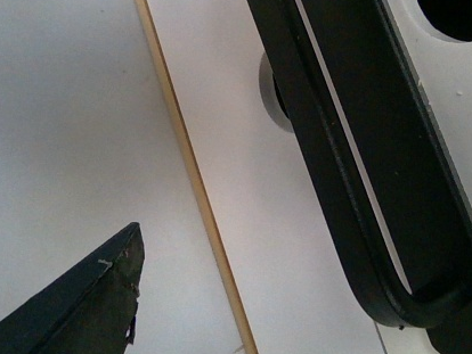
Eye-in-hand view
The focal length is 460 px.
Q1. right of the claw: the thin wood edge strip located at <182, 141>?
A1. No

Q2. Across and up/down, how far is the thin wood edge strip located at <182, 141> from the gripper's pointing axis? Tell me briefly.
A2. Move the gripper 0.069 meters left and 0.069 meters down.

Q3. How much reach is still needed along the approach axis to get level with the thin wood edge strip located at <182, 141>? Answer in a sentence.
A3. Measured along the approach axis, the fingertips are short of the thin wood edge strip located at <182, 141> by 0.155 meters.

